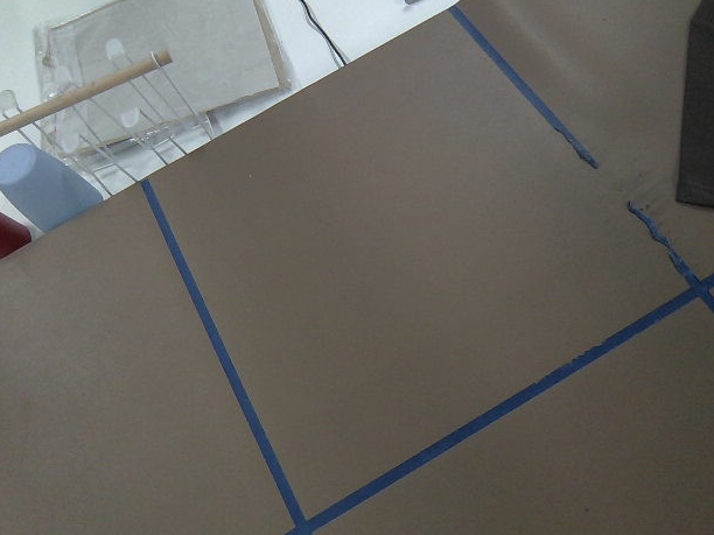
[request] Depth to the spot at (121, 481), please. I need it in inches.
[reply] 19.3
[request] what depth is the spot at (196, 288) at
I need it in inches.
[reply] 21.5
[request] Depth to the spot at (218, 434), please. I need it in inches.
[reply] 19.4
